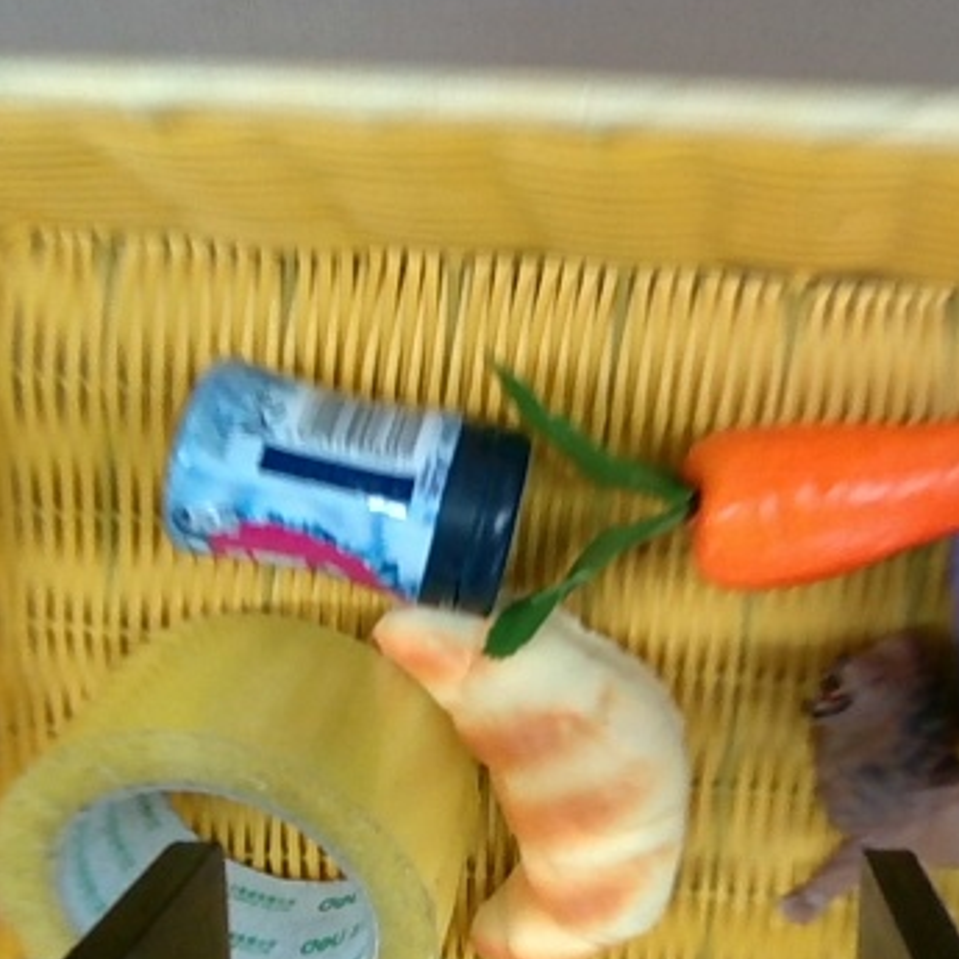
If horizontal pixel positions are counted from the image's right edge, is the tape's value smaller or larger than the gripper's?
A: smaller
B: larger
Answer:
B: larger
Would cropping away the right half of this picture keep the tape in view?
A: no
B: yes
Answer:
B: yes
